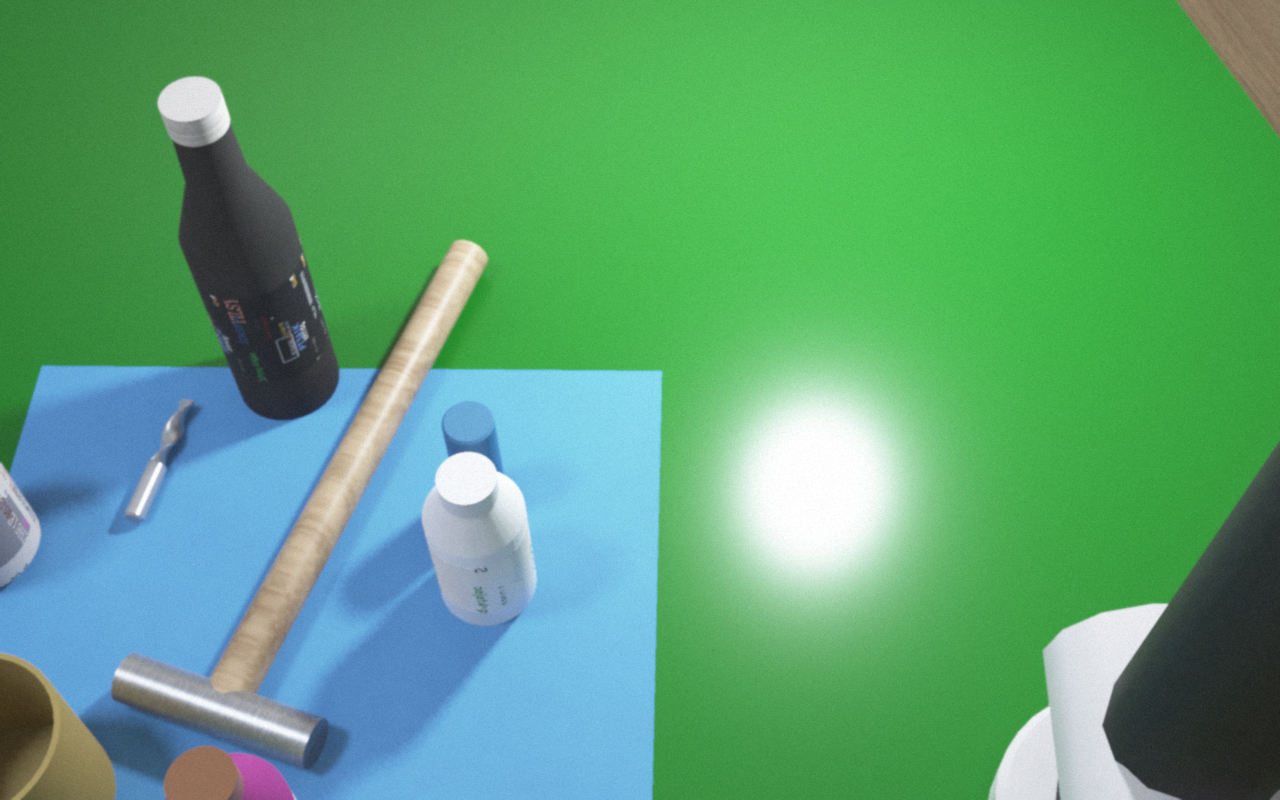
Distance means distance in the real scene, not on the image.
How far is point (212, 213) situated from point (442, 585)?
0.737 ft

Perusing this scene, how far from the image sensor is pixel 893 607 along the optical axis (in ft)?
2.740

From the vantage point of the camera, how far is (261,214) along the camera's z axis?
79.2 cm

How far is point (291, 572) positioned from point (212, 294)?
15.3 cm

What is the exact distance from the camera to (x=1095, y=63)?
106.8 centimetres

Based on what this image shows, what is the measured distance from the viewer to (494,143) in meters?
1.037

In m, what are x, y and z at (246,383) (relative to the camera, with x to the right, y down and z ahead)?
(-0.225, -0.009, 0.888)

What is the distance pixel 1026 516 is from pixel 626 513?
0.734 ft

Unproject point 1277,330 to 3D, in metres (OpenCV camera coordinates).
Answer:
(0.385, -0.042, 0.935)

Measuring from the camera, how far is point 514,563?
795 millimetres

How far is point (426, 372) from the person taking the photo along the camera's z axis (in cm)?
91.3

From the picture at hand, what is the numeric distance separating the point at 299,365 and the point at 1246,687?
0.539 metres

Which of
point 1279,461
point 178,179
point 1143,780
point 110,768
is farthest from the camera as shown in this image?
point 178,179

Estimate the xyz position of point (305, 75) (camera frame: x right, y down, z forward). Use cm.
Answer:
(-23.3, -22.6, 107.7)

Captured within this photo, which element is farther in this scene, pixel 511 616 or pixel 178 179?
pixel 178 179

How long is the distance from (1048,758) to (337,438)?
432 mm

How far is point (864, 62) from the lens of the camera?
1073 mm

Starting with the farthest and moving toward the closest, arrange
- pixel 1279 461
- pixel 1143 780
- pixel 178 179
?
1. pixel 178 179
2. pixel 1143 780
3. pixel 1279 461

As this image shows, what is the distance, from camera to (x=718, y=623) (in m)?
0.832

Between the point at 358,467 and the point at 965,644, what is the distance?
0.345 meters

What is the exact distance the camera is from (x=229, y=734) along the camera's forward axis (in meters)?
0.781

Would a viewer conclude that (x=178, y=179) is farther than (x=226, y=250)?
Yes
